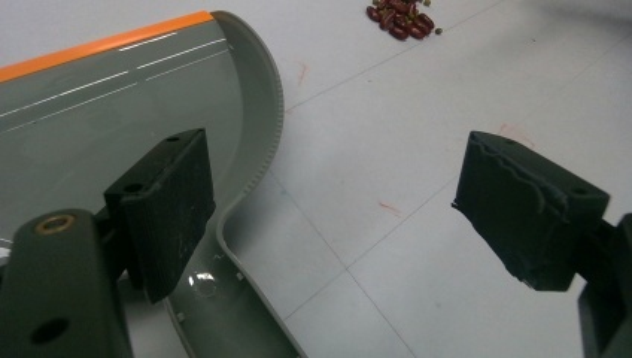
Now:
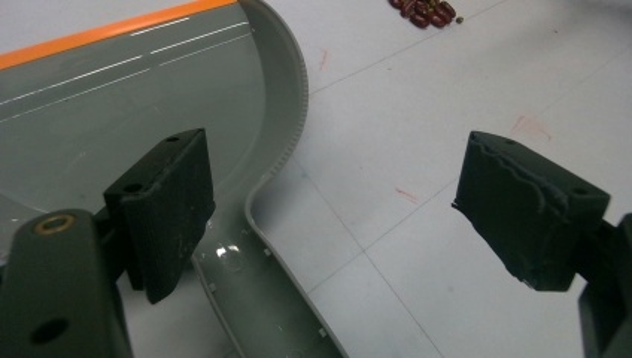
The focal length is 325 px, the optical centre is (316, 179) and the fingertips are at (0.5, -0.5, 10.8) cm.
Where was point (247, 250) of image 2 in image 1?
[219, 275]
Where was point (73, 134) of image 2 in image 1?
[61, 152]
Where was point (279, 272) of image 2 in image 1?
[252, 296]
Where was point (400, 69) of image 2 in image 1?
[380, 81]
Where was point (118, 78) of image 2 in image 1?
[107, 92]
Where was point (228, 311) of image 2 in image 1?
[197, 341]
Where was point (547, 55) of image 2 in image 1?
[527, 64]
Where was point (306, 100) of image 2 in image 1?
[284, 115]
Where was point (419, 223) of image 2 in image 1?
[404, 237]
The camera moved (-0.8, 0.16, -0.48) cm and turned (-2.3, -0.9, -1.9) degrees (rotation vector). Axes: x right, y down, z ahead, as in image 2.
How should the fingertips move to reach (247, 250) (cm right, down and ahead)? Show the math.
Match in image 1: (219, 275)
Lens distortion: small
With the camera's turn undone = (219, 275) rotated by (2.3, 0.9, 1.9) degrees = (223, 257)
Parallax in x = 223 − 247 = -24 px
Pixels from centre = 223 − 316 = -93 px
Depth = (focal length × move right − pixels from centre × move ahead) / parallax = (325 × (-0.8) − (-93) × (-0.48)) / (-24) = (-260 − 44.64) / (-24) = -304.64 / (-24) = 12.7 cm
Right of the camera = (x − centre x) × depth / focal length = (247 − 316) × 12.7 / 325 = -2.7 cm
Down from the camera = (y − centre y) × depth / focal length = (250 − 179) × 12.7 / 325 = 2.8 cm
Offset = (right, down, depth) − fingertips = (-2.7, 2.8, 12.7) − (0.5, -0.5, 10.8) = (-3.2, 3.3, 1.9) cm
Would closing now pinch that exact spot? no
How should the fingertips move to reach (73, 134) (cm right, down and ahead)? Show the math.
Match in image 1: (61, 152)
Lens distortion: small
With the camera's turn undone = (61, 152) rotated by (2.3, 0.9, 1.9) degrees = (69, 131)
Parallax in x = 69 − 73 = -4 px, too small to triangulate
Estimated depth ≈ 16.1 cm
Right of the camera ≈ -12.2 cm
Down from the camera ≈ -2.2 cm
Offset = (right, down, depth) − fingertips = (-12.2, -2.2, 16.1) − (0.5, -0.5, 10.8) = (-12.7, -1.7, 5.3) cm
Would closing now pinch that exact spot? no
